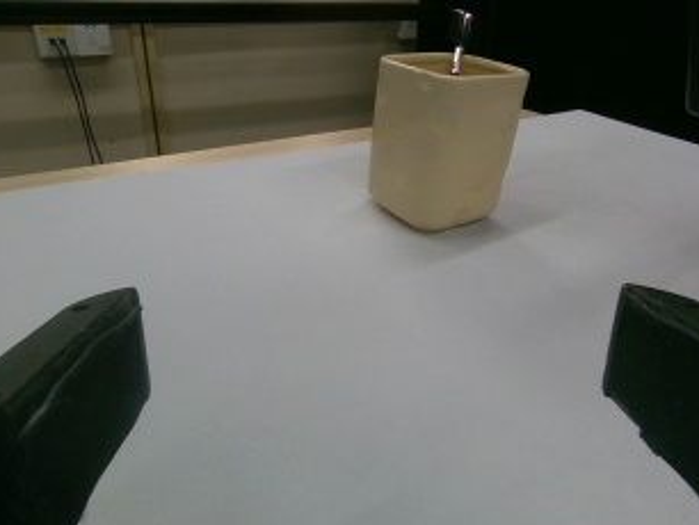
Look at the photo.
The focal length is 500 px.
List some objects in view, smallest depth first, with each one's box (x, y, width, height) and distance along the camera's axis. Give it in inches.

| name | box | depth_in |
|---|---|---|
| beige ceramic cup | [370, 52, 158, 179] | 12.4 |
| metal spoon | [450, 9, 23, 66] | 14.4 |
| white power outlet | [34, 25, 78, 32] | 49.0 |

